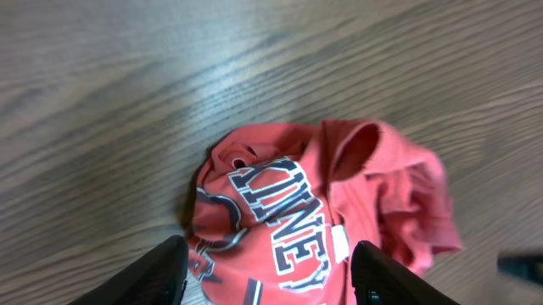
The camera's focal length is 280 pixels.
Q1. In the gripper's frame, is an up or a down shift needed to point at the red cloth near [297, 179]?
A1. Down.

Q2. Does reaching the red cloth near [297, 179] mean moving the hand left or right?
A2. Right.

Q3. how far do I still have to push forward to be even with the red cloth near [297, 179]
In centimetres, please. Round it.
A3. Approximately 9 cm.

